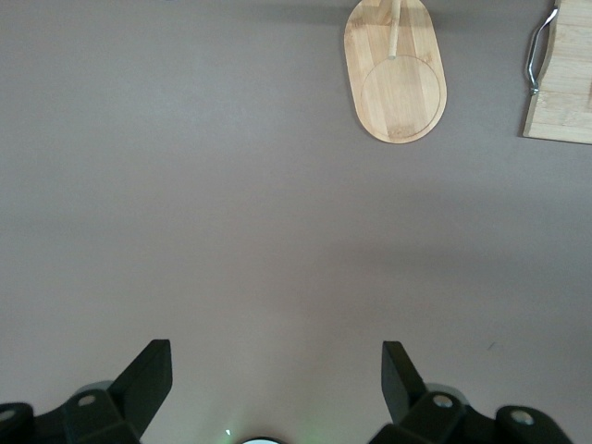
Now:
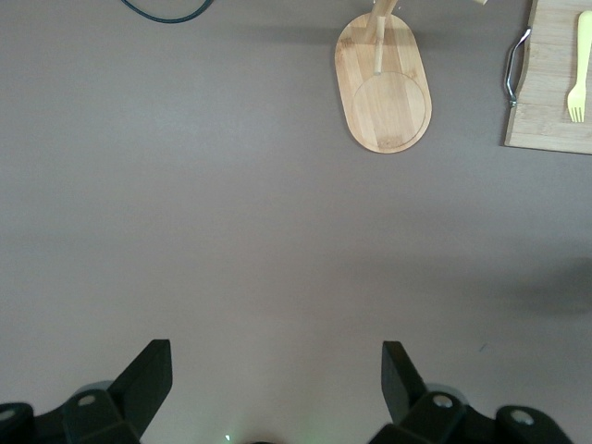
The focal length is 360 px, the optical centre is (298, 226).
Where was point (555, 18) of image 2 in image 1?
out of view
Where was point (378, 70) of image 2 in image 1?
[393, 54]
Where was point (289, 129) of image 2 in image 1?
[295, 117]
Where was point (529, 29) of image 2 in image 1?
[556, 9]
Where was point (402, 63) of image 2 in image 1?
[417, 46]
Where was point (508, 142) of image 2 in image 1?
[527, 133]
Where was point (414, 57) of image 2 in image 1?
[430, 40]
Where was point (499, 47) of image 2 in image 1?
[521, 29]
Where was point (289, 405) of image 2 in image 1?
[290, 401]
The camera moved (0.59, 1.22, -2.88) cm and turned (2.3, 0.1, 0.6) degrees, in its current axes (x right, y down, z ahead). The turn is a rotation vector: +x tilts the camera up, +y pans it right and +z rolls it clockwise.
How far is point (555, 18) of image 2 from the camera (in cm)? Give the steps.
Same point in image 1: out of view, so can't triangulate
Estimated depth ≈ 53.5 cm
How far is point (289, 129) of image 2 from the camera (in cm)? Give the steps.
Same point in image 1: (295, 117)
Lens distortion: small
Without the rotation = (295, 117) rotated by (-2.3, -0.1, -0.6) degrees = (293, 133)
Shift in x = 293 - 289 = 4 px, too small to triangulate
Estimated depth ≈ 59.9 cm
